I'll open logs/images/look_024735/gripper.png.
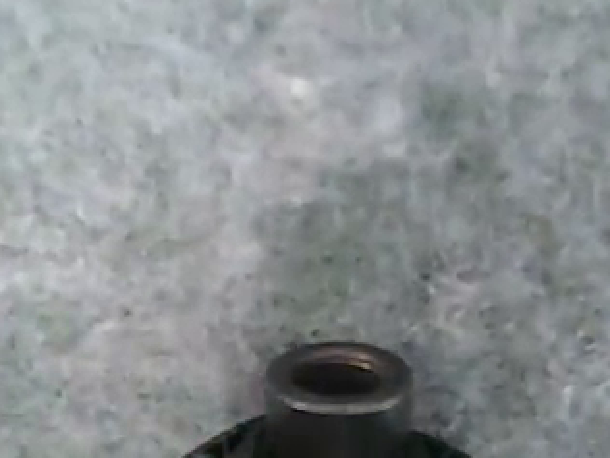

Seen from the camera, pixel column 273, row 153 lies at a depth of 11.5 centimetres.
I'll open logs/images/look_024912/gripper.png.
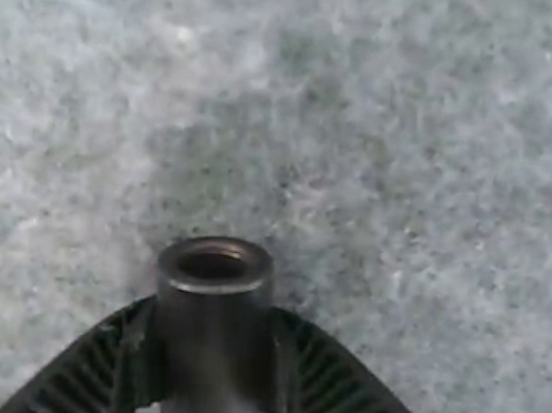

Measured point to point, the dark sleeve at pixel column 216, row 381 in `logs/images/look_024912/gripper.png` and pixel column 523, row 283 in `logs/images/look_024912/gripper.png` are 5.8 centimetres apart.
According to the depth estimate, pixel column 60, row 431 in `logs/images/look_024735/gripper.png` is 12.3 centimetres from the camera.
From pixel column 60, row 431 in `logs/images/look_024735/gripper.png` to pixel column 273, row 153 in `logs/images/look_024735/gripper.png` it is 4.9 centimetres.
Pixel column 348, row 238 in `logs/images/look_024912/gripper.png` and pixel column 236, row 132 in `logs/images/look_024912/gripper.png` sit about 2.7 centimetres from each other.
